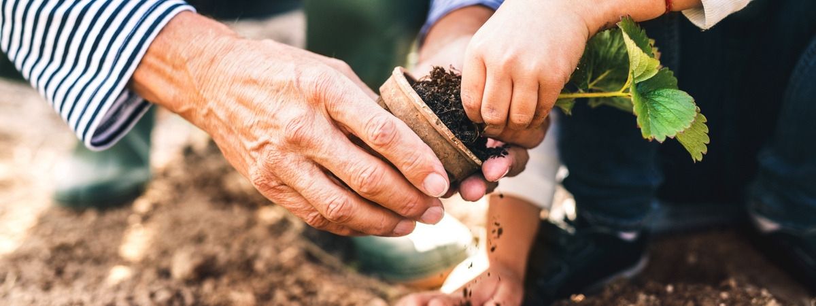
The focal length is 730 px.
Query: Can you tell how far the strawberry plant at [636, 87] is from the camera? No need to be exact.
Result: 40 centimetres
